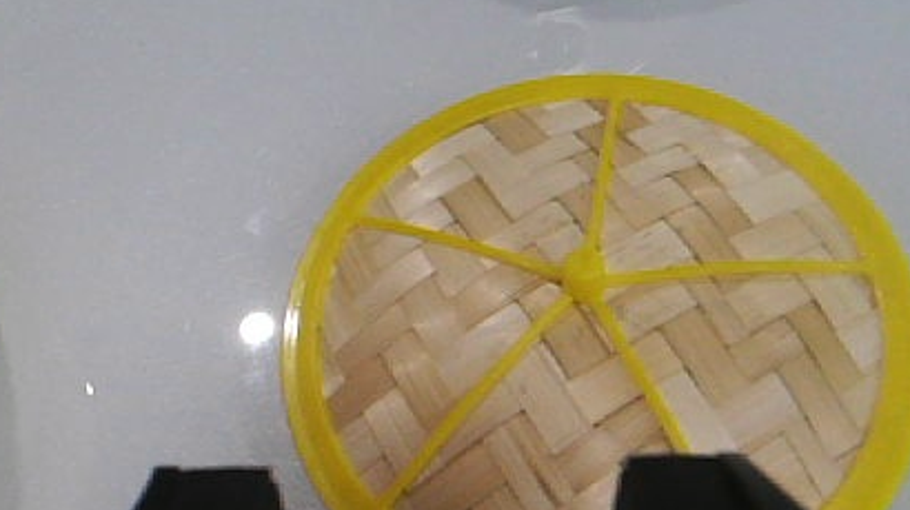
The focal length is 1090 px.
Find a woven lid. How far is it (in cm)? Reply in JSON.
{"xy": [591, 271], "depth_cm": 36.9}
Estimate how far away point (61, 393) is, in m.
0.42
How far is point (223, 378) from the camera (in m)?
0.41
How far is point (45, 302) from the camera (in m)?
0.45
